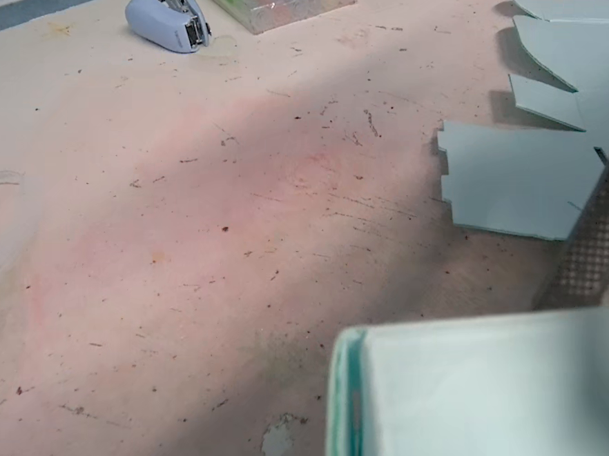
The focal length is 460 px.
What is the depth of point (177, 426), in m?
0.168
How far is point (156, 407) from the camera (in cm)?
17.3
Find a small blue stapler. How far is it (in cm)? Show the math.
Pixel: (166, 20)
Edges: (138, 34), (199, 7)
Apparent size = √((199 - 138)² + (34 - 7)²) = 67 px
Physical size ≈ 5.1 cm
Depth = focal length × physical size / apparent size = 460 × 5.1 / 67 = 35.0 cm
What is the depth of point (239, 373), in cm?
18.1
